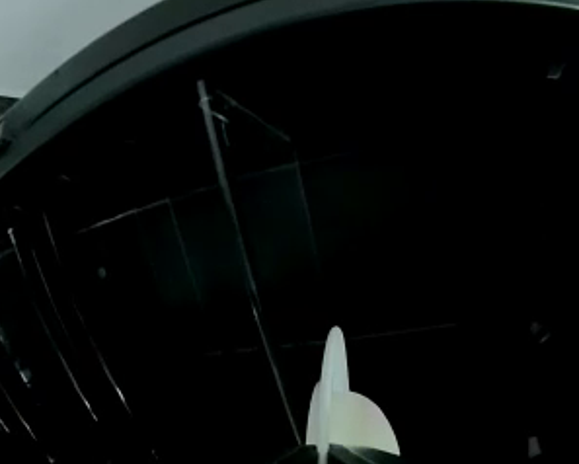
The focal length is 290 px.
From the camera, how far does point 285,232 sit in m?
0.43

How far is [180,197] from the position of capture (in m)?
0.45

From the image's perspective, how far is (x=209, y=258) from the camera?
1.492 feet

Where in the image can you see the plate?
(332, 385)

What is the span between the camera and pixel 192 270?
1.516 ft

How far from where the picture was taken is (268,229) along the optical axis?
1.423 feet

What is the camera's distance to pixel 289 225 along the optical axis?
427mm

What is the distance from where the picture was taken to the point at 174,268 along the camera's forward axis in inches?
18.39
